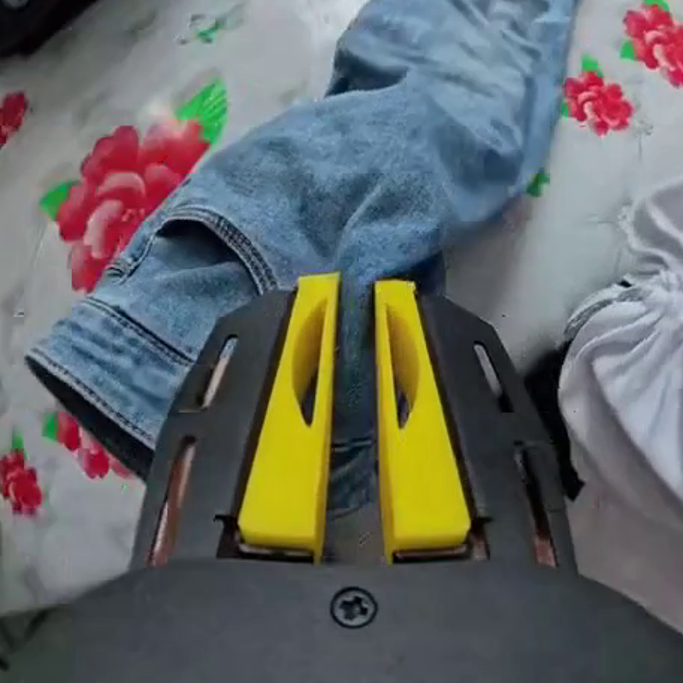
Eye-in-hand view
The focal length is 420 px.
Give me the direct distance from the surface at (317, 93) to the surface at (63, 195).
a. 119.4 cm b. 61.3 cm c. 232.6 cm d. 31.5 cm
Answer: d
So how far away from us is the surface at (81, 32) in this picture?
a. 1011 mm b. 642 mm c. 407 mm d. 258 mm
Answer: c
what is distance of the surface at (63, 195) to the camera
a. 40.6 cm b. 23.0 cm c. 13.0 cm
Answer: a
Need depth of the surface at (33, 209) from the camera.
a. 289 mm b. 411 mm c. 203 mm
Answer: b
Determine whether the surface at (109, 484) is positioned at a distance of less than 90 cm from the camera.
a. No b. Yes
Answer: b
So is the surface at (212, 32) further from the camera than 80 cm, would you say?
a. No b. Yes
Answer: a
